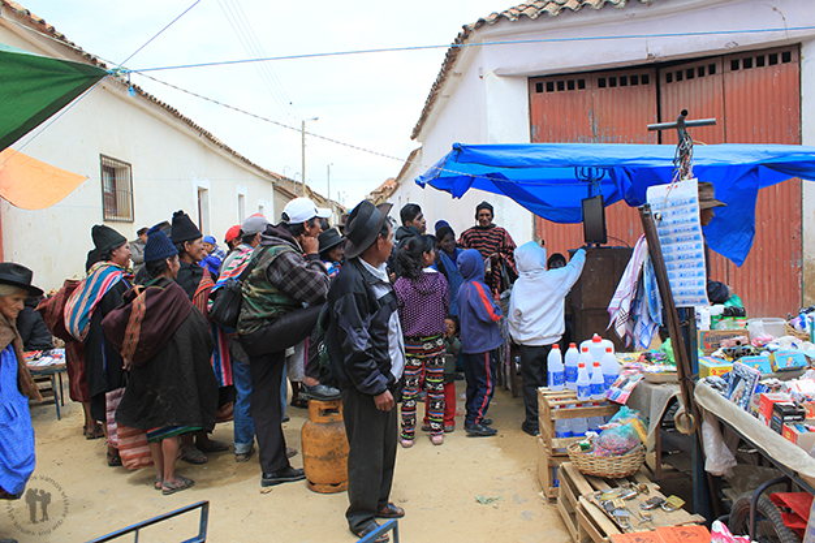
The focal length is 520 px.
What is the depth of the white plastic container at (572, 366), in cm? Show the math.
Edges: (573, 342), (568, 389)
True span: about 35.8 cm
Apparent span = sqrt((573 - 568)^2 + (389 - 342)^2) = 47 px
Distance = focal length * true span / apparent span = 520 * 35.8 / 47 = 396.1 cm
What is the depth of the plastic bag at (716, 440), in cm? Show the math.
Edges: (708, 411), (713, 475)
True span: about 32.9 cm
Apparent span = sqrt((713 - 708)^2 + (475 - 411)^2) = 64 px
Distance = focal length * true span / apparent span = 520 * 32.9 / 64 = 267.3 cm
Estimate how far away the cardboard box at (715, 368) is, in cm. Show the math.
Edges: (698, 367), (732, 365)
True span: about 20.5 cm
Apparent span = sqrt((732 - 698)^2 + (367 - 365)^2) = 34 px
Distance = focal length * true span / apparent span = 520 * 20.5 / 34 = 313.5 cm
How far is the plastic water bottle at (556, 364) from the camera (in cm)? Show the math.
Edges: (555, 343), (556, 390)
True span: about 37.7 cm
Apparent span = sqrt((556 - 555)^2 + (390 - 343)^2) = 47 px
Distance = focal length * true span / apparent span = 520 * 37.7 / 47 = 417.1 cm
